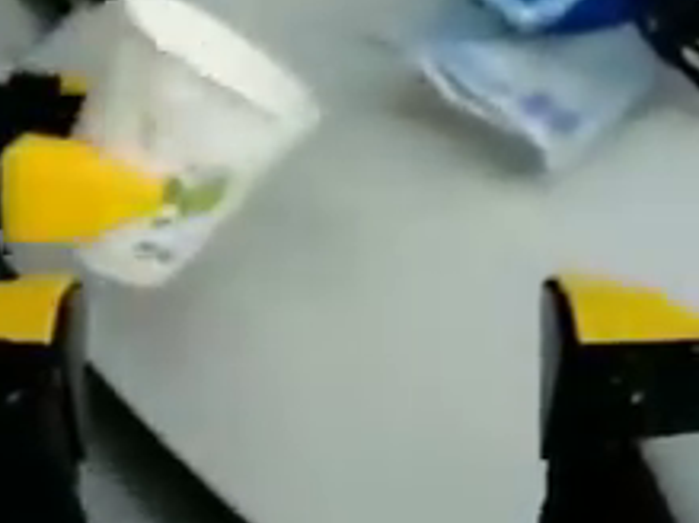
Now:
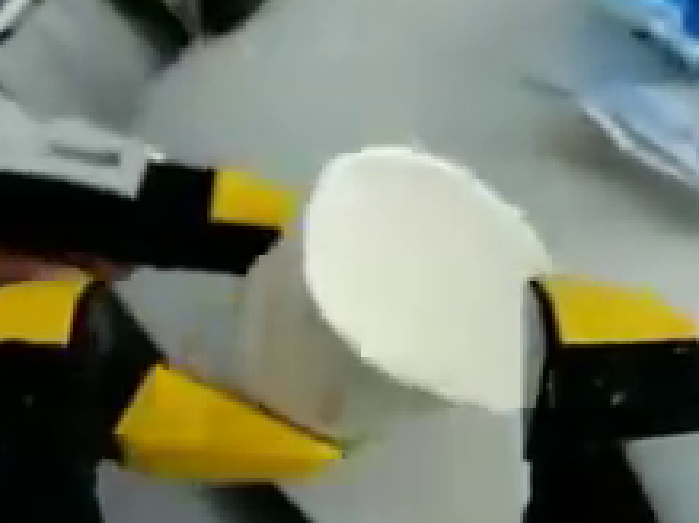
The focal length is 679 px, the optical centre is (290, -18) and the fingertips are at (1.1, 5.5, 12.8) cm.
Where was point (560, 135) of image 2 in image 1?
[400, 91]
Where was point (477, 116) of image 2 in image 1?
[325, 74]
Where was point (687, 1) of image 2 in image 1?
out of view
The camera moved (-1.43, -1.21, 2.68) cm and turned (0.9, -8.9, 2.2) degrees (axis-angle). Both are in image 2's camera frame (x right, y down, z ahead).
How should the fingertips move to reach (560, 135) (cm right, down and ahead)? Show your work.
Same point in image 1: (400, 91)
Lens distortion: too large to triangulate
Depth ≈ 24.6 cm
Right of the camera ≈ 10.6 cm
Down from the camera ≈ 6.0 cm
Offset = (right, down, depth) - fingertips = (10.6, 6.0, 24.6) - (1.1, 5.5, 12.8) = (9.5, 0.5, 11.8) cm
Would the fingertips close on that exact spot? no
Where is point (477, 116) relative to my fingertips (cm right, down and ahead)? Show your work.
Same point in image 1: (325, 74)
Lens distortion: too large to triangulate
Depth ≈ 28.7 cm
Right of the camera ≈ 8.2 cm
Down from the camera ≈ 5.9 cm
Offset = (right, down, depth) - fingertips = (8.2, 5.9, 28.7) - (1.1, 5.5, 12.8) = (7.1, 0.4, 15.9) cm
Would the fingertips close on that exact spot? no
